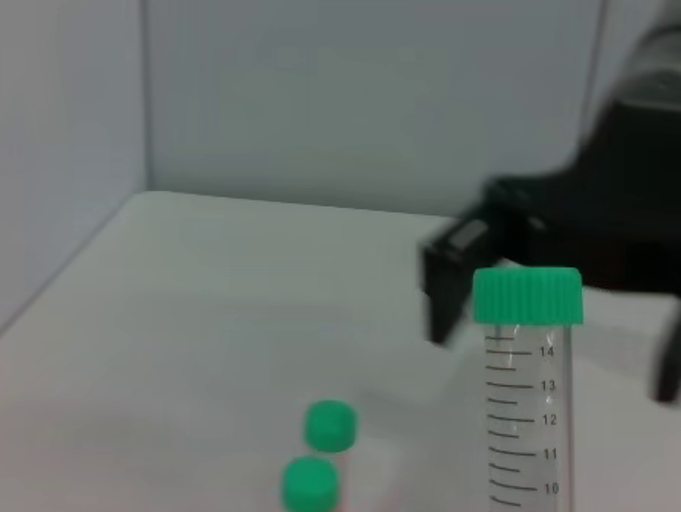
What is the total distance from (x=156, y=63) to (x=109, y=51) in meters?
0.087

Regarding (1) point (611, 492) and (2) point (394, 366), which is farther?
(2) point (394, 366)

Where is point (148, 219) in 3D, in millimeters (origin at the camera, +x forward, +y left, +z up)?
(786, 163, 31)

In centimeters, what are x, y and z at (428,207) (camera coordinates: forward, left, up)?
(83.2, -7.8, 4.4)

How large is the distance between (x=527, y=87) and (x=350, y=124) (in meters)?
0.151

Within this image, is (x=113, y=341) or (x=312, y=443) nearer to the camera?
(x=312, y=443)

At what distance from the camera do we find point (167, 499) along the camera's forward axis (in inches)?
19.02

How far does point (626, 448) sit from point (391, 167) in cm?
34.9

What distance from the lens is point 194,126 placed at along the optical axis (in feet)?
2.708

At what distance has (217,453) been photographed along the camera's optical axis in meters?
0.519

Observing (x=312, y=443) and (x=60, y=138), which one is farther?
(x=60, y=138)

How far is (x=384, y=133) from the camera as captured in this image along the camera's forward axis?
0.804m

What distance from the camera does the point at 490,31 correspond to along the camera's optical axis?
0.752 metres

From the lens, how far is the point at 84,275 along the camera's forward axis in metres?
0.689

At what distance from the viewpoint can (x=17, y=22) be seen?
56.8 cm

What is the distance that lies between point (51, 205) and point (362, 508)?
320 mm

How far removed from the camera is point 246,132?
2.693ft

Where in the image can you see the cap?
(526, 295)
